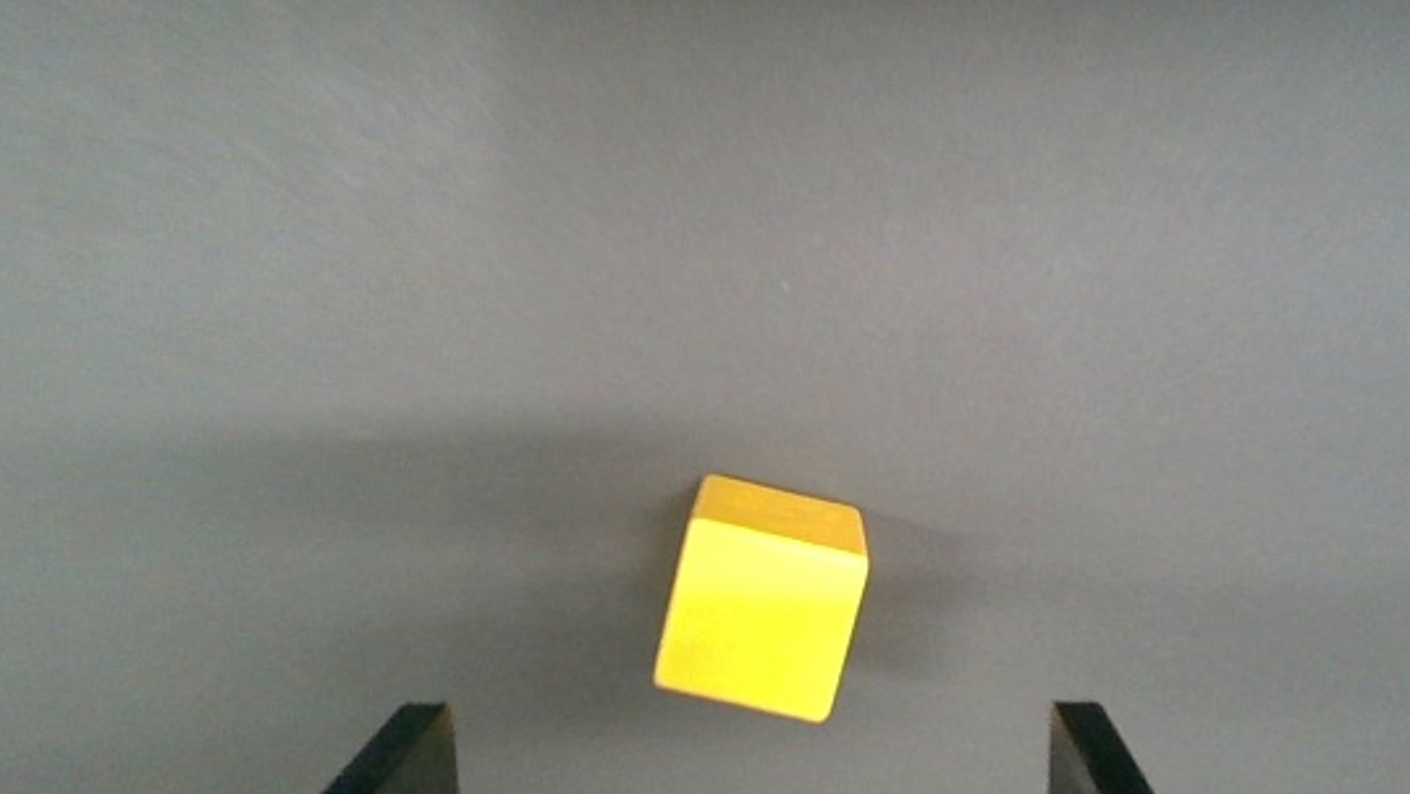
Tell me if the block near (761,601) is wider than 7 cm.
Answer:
nope
